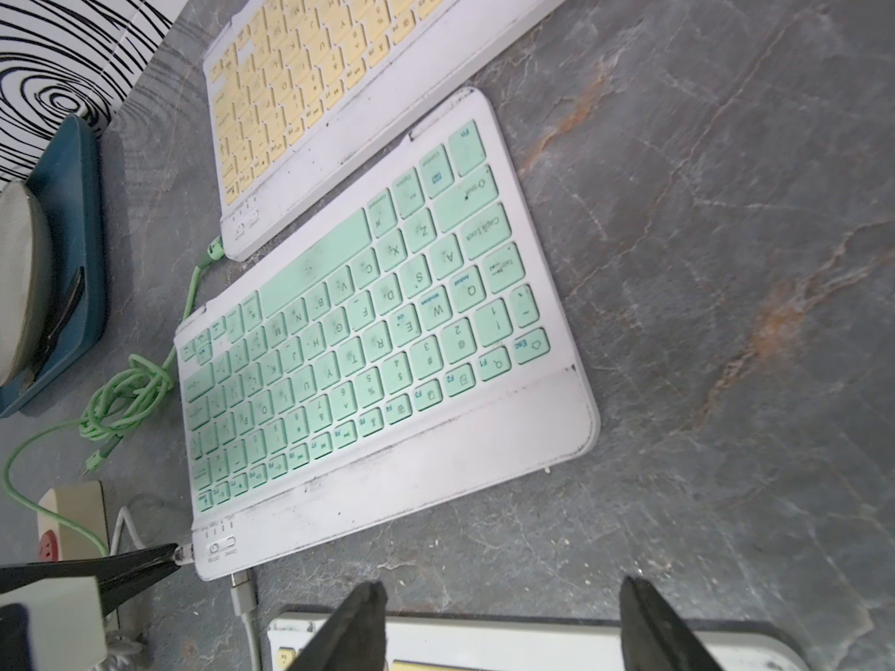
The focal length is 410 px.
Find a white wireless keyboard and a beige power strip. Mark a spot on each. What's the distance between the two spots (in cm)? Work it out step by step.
White wireless keyboard: pixel (382, 376), depth ≈ 18.9 cm
Beige power strip: pixel (76, 501), depth ≈ 33.8 cm
Offset in the image plane ≈ 31.3 cm
Depth offset = 33.8 − 18.9 = 14.9 cm
Distance = √(offset in the image plane² + depth offset²) = √(31.3² + 14.9²) = 34.7 cm
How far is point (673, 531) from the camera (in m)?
0.131
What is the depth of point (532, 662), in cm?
14.8
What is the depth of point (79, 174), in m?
0.406
